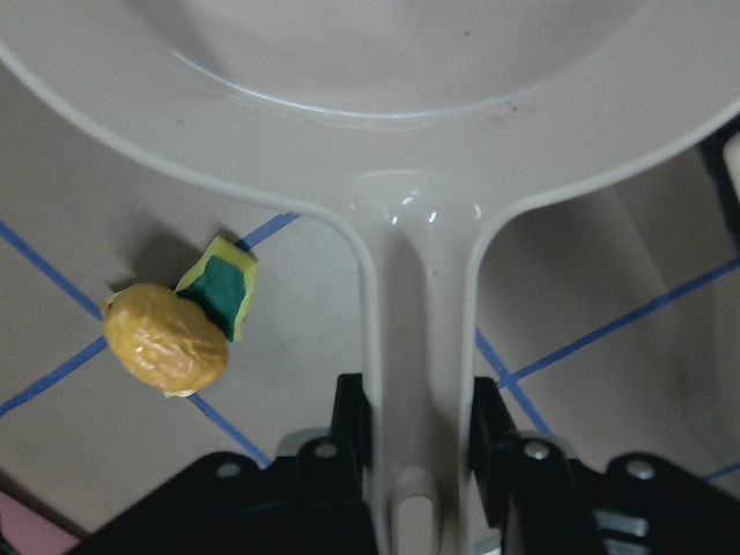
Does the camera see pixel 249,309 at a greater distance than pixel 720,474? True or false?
False.
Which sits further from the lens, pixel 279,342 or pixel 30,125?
Pixel 279,342.
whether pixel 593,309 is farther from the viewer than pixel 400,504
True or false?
True.
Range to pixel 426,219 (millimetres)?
142 mm.
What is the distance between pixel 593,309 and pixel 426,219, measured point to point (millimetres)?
356 mm.
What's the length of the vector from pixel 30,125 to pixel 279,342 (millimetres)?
236 mm.
